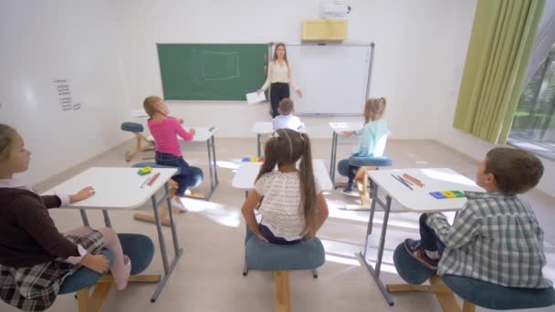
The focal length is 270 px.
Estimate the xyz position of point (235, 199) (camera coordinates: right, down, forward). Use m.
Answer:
(-0.47, 0.48, 3.02)

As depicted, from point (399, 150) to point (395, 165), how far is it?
83cm

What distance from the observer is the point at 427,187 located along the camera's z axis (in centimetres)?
163

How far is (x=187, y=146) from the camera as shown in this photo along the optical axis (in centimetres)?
294

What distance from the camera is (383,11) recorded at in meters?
4.44

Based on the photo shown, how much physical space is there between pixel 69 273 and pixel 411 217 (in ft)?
8.65

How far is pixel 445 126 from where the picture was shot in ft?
15.8

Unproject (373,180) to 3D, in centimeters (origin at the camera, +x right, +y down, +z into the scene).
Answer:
(61, 15, 174)

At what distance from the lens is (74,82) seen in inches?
148

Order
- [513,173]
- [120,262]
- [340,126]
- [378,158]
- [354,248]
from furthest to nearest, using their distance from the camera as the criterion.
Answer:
1. [340,126]
2. [378,158]
3. [354,248]
4. [120,262]
5. [513,173]

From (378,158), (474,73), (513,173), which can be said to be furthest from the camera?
(474,73)

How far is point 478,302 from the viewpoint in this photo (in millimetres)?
1149

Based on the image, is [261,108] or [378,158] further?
[261,108]

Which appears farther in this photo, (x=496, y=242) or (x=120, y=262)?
(x=120, y=262)

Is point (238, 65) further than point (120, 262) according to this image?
Yes

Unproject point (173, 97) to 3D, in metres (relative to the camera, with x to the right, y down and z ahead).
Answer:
(-1.88, -1.07, 4.97)

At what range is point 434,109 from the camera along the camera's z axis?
496 cm

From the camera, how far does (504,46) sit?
10.9 ft

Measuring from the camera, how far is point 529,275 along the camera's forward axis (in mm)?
1095

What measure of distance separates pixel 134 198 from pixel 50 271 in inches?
17.8

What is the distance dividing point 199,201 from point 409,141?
401cm

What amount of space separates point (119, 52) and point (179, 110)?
1357 mm

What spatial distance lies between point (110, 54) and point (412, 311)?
17.2 ft
